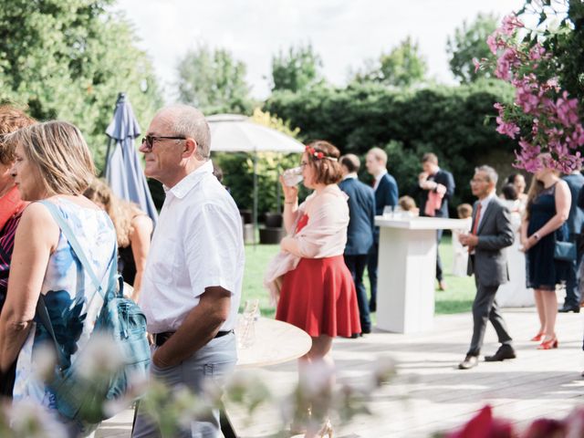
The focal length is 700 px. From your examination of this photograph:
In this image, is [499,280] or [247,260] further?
[247,260]

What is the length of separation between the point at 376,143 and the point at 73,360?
21.3 metres

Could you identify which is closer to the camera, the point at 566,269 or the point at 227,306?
the point at 227,306

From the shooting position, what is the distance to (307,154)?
4672 mm

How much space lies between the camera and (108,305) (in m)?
2.27

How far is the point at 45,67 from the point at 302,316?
8.29 meters

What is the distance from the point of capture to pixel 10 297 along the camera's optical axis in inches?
83.9

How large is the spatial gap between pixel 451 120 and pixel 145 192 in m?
17.4

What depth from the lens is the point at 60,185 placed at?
2.29m

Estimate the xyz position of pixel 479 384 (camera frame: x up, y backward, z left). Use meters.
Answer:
(-1.34, -5.64, -1.52)

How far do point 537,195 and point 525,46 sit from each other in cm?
517

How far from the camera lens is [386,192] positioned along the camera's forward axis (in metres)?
8.71

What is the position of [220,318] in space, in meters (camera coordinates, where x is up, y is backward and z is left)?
(-0.33, -2.36, 0.24)

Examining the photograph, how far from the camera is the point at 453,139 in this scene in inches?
858

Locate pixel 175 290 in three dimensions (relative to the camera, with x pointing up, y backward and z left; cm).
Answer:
(-25, -243, 41)

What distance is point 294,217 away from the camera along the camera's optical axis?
15.9 ft

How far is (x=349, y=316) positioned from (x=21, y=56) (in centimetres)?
848

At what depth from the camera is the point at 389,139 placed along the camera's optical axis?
23031 millimetres

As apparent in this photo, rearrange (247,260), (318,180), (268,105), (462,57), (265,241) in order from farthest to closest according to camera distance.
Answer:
(462,57) → (268,105) → (265,241) → (247,260) → (318,180)

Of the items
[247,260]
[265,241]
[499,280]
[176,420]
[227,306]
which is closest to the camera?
[176,420]

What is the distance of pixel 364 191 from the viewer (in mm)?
7613

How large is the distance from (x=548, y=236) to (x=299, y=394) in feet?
22.4
